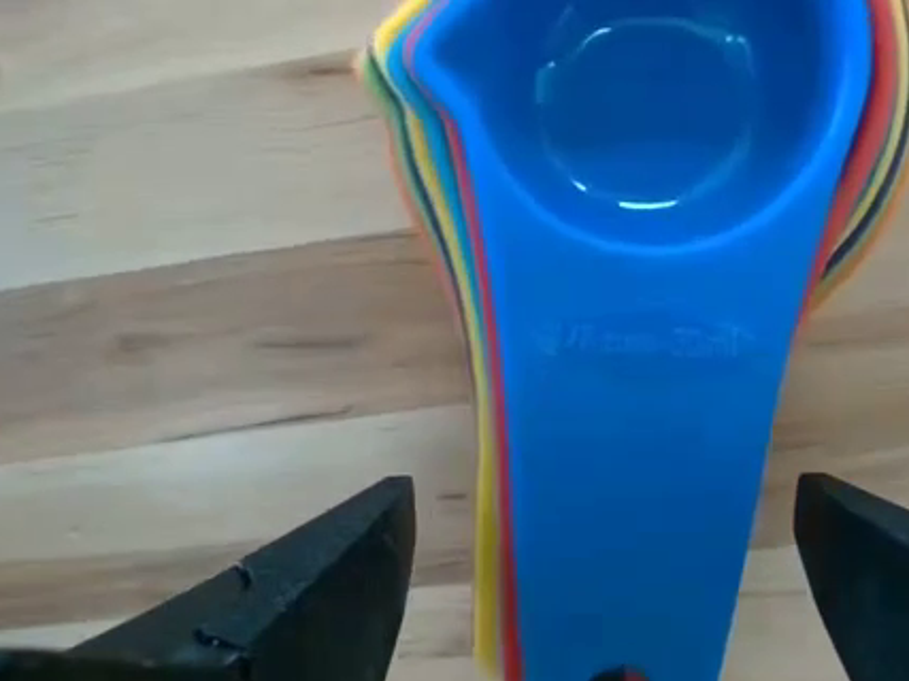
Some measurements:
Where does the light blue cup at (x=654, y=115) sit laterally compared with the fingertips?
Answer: right: 0.6 centimetres
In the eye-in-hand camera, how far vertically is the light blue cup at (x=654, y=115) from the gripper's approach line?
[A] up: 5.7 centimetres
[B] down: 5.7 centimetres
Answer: A
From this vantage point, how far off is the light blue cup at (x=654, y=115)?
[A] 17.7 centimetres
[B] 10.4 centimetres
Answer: B
